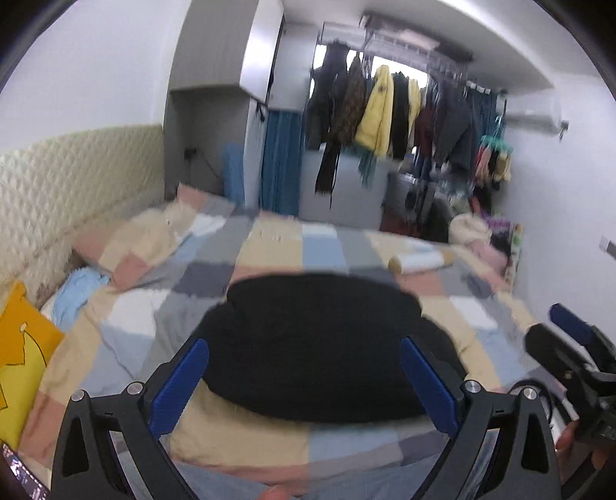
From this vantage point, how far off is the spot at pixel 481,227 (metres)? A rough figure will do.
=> Roughly 1.67 m.
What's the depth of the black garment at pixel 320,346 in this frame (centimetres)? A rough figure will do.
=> Roughly 35 cm.
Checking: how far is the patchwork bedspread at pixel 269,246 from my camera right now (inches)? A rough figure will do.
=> Roughly 36 in.
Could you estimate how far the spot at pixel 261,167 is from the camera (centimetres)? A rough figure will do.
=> Roughly 219 cm.
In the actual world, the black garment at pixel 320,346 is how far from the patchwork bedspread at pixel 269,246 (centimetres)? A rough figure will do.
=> Roughly 63 cm.
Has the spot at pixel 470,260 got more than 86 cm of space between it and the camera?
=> Yes.
